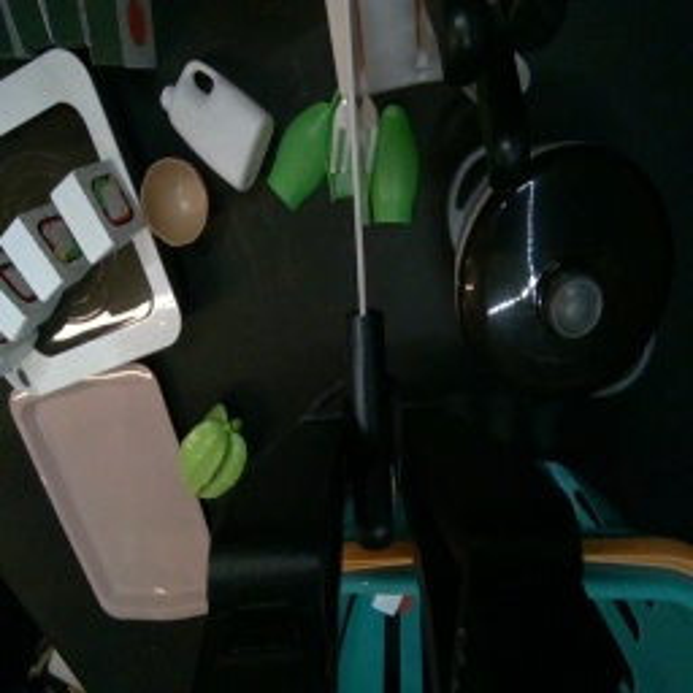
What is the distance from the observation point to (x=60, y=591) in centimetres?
43.8

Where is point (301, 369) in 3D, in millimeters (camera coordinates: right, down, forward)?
(-34, 12, 326)

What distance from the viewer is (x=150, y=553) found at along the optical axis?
406mm

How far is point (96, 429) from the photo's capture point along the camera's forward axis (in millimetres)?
367

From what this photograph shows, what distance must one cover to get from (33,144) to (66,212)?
6.0 centimetres

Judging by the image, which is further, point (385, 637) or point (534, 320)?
point (385, 637)

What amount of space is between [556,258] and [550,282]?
1.1 cm

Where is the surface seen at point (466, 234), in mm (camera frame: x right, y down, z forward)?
(64, -45, 225)

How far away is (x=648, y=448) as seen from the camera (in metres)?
0.309

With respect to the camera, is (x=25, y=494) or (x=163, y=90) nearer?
(x=163, y=90)

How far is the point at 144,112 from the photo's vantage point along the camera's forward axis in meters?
0.276

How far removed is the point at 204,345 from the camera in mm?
331

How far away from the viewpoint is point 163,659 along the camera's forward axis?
1.476 ft

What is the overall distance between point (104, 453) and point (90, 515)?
64mm

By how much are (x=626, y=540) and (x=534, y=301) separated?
10.2cm

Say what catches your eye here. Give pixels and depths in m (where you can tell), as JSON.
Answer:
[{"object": "black pan", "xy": [556, 272], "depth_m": 0.213}, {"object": "cleaver", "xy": [366, 364]}]

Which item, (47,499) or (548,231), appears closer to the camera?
(548,231)

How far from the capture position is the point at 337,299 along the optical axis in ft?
1.005
